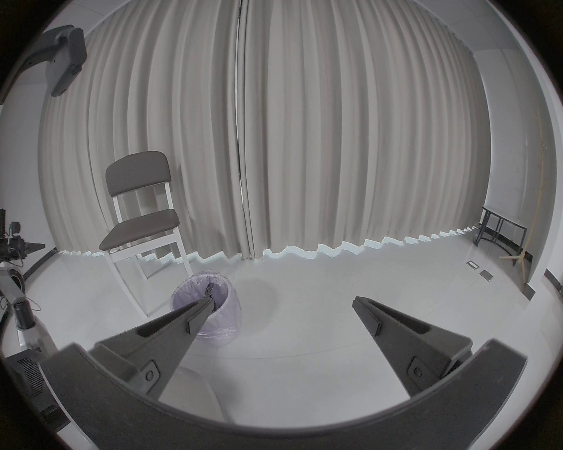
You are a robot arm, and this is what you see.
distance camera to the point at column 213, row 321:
0.393 metres
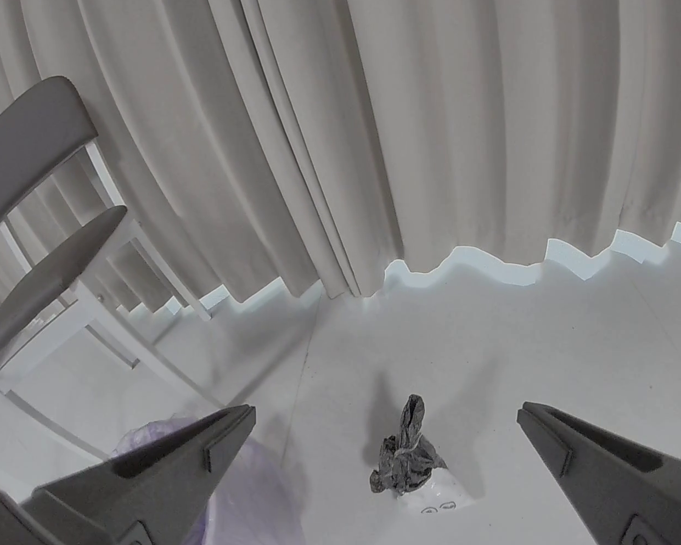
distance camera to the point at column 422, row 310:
0.645 metres
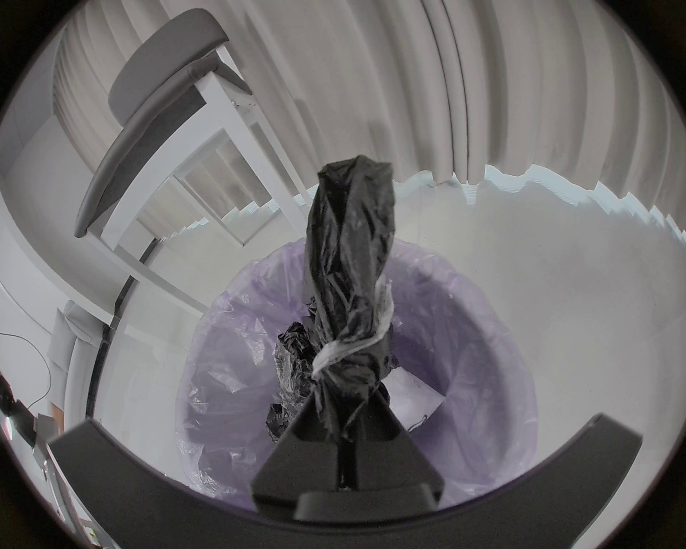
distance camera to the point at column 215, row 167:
0.694 metres
